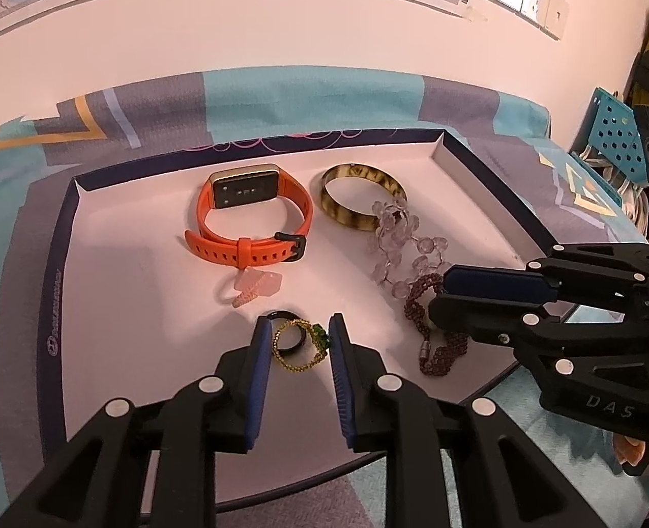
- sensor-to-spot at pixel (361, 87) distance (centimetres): 29.3
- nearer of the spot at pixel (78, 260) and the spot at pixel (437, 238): spot at pixel (78, 260)
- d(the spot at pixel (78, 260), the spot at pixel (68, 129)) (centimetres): 16.1
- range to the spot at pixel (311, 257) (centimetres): 17.2
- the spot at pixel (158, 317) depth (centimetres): 13.4
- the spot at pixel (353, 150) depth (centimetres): 22.6
